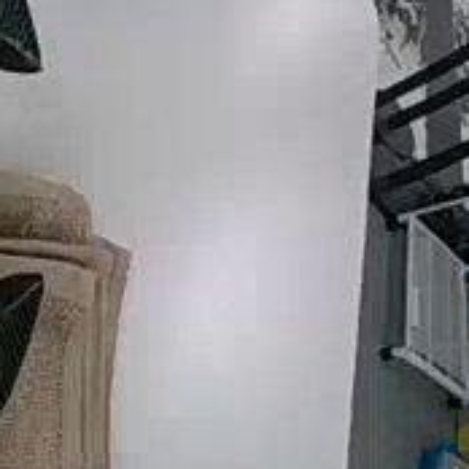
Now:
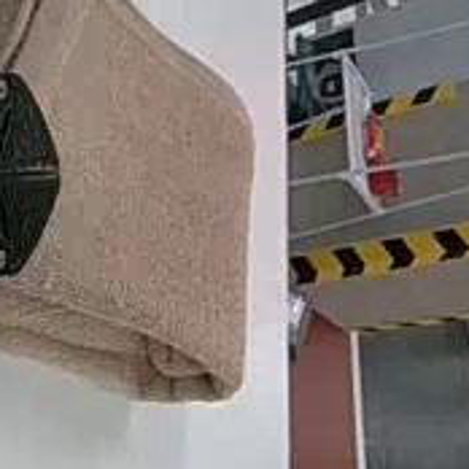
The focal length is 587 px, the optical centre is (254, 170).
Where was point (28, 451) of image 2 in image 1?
out of view
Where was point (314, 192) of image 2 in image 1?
out of view
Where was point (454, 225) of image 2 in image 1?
out of view
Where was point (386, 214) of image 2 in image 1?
out of view
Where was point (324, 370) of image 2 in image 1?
out of view
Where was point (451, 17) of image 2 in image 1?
out of view
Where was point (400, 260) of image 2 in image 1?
out of view
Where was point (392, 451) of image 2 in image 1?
out of view
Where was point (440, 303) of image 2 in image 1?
out of view
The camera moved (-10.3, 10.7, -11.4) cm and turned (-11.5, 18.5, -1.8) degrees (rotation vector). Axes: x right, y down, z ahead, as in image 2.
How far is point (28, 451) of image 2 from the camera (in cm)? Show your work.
Same point in image 1: out of view, so can't triangulate
Depth ≈ 22.9 cm
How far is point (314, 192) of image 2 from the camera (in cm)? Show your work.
Same point in image 1: out of view, so can't triangulate
Depth ≈ 235.4 cm
